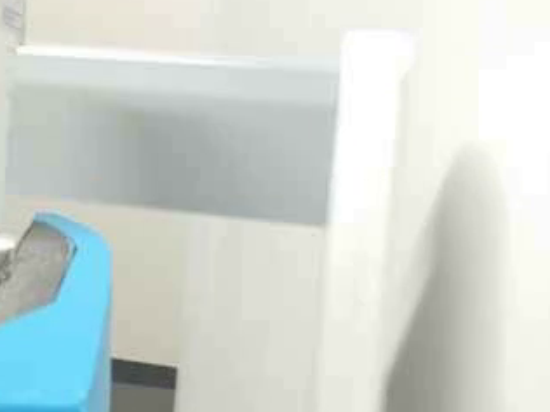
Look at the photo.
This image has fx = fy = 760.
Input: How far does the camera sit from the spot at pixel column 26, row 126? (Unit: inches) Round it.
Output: 10
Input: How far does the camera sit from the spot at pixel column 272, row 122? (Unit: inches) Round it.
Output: 9
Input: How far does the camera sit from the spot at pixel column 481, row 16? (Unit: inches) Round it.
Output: 10
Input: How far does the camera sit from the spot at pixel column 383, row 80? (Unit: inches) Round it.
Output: 9
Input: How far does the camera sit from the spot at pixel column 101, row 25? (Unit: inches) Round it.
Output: 40
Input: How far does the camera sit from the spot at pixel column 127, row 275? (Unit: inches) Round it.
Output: 43
